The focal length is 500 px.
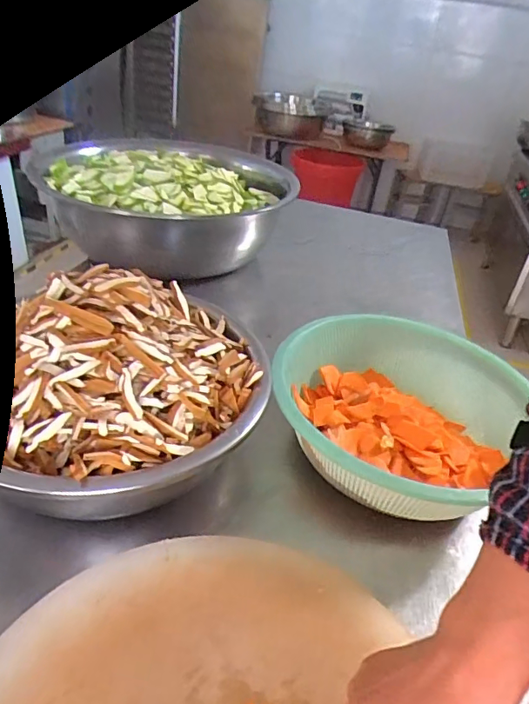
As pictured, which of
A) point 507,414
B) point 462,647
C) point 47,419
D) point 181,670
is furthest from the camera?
point 507,414

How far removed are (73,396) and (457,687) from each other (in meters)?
0.37

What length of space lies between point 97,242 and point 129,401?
62.0 cm

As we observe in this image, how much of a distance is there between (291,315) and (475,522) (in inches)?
25.21

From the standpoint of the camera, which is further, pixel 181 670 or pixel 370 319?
pixel 370 319

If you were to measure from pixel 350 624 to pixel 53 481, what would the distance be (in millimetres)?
299

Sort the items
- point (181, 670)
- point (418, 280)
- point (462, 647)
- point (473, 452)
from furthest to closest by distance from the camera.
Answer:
point (418, 280)
point (473, 452)
point (181, 670)
point (462, 647)

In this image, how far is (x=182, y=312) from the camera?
59.6cm

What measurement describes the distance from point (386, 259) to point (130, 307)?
0.93 metres

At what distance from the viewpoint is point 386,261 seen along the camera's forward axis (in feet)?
4.26

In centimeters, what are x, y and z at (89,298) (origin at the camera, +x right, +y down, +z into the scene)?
(-17.6, -5.4, 50.4)

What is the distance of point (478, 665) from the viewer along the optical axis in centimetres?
26.8

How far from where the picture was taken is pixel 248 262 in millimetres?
1104

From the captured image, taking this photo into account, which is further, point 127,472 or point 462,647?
point 127,472

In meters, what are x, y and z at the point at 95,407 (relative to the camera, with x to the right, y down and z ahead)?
(-0.158, 0.052, 0.468)

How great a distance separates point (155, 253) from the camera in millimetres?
1009

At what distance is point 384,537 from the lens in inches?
23.26

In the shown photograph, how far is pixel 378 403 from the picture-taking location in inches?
26.27

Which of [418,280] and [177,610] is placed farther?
[418,280]

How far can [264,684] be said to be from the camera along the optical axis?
1.364ft

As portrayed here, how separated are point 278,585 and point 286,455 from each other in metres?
0.19

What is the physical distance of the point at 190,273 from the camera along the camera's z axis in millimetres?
1070

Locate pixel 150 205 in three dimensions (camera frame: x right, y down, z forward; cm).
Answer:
(-21.2, -27.4, 93.5)
